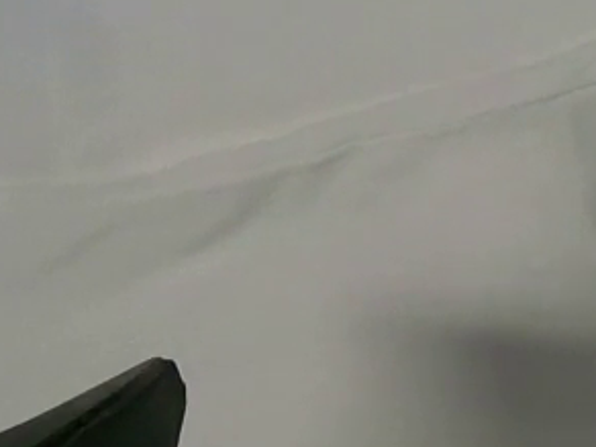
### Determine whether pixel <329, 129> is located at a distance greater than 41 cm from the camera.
no

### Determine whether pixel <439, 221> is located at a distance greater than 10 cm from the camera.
yes

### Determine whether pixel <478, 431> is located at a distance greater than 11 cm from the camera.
yes

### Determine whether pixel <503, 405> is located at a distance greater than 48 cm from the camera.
no

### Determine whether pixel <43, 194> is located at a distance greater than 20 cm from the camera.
yes

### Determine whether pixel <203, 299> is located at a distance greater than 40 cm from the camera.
no

